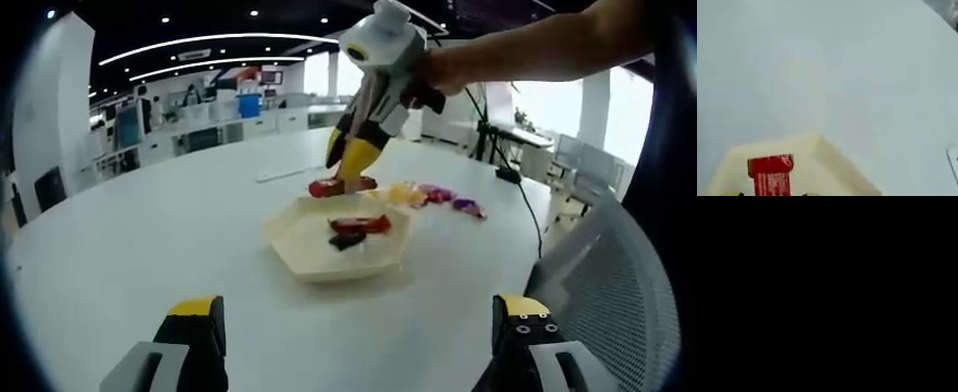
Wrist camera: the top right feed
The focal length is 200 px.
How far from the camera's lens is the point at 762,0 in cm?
50.4

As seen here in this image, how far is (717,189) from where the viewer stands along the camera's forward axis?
0.184 metres

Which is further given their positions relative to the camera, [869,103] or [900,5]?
[900,5]

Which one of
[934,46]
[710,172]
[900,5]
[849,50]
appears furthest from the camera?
[900,5]

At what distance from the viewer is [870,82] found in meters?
0.389

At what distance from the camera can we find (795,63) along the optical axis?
0.367 meters

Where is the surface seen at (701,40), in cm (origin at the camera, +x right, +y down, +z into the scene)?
(-26.0, -13.0, 35.1)

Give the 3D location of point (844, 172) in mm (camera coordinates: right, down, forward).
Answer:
(25, 93, 241)

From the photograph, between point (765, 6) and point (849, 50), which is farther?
point (765, 6)

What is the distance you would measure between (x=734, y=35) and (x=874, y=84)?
0.309m

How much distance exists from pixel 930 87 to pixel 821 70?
272 mm

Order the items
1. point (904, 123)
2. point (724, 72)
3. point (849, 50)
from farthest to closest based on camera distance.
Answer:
point (849, 50) → point (904, 123) → point (724, 72)

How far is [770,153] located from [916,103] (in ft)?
1.016

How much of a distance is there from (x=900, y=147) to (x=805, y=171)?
0.168m

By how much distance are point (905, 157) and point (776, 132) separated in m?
0.213

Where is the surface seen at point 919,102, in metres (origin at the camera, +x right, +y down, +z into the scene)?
(0.200, 0.006, 0.396)

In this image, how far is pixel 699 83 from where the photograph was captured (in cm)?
28.6

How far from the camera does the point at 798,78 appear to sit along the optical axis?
0.346 meters

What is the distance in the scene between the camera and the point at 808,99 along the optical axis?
12.74 inches

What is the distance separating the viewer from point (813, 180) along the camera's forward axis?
0.781ft

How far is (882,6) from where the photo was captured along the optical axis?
2.187 ft

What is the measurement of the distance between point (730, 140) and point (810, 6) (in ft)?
1.427
